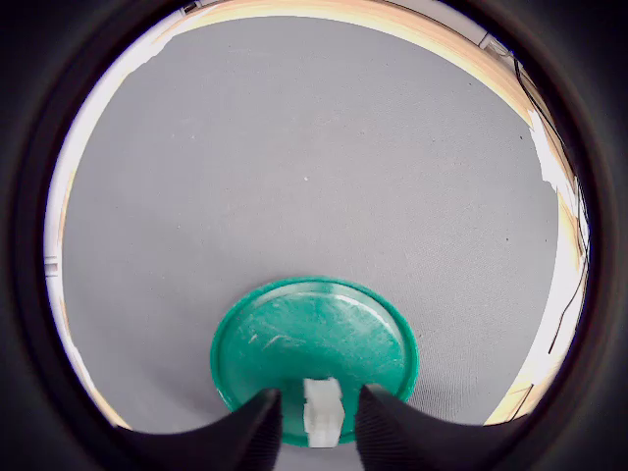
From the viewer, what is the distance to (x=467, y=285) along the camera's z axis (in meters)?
0.101

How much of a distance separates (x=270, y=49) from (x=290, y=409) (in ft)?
0.589

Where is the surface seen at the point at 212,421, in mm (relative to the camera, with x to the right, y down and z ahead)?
(-56, 96, 102)

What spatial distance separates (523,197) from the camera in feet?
0.331

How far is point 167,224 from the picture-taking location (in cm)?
10.6

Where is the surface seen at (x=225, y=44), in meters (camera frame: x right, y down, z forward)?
(-0.058, -0.125, 0.109)

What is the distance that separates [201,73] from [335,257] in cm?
12.6

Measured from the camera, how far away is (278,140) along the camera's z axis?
0.345 ft

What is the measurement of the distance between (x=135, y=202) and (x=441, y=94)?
6.50 inches

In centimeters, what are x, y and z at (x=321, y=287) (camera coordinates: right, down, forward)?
(0.2, 1.5, 9.8)

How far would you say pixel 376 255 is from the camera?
103 mm

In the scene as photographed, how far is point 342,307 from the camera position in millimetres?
98

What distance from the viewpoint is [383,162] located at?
0.104 meters

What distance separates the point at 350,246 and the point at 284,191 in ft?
0.106

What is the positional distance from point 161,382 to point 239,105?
0.149 metres

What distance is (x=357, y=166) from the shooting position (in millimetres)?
104

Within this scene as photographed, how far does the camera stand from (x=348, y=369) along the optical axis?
9.8cm
